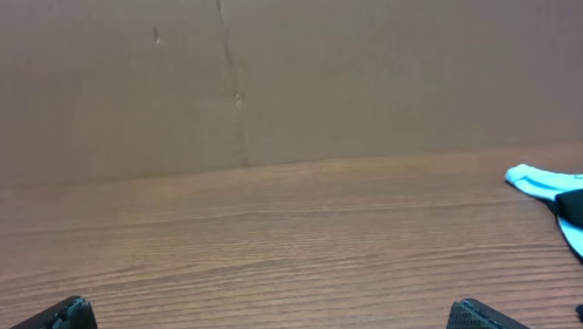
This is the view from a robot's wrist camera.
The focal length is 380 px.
1. Does the point at column 136, row 279 or the point at column 94, row 40 sit farther from the camera?
The point at column 94, row 40.
2. Does the brown wall at column 251, row 63 or the point at column 495, row 241 sit farther from the camera?
The brown wall at column 251, row 63.
3. does the camera sit more than 1.4 m from the point at column 180, row 96
No.
4. Camera distance of the point at column 99, row 2?
Around 0.536 m.
5. How far into the scene is the point at column 485, row 49, counting from the camera?
Around 0.567 m.
6. Is the point at column 20, row 110 less than 0.9 m away from where the picture was taken?
Yes.
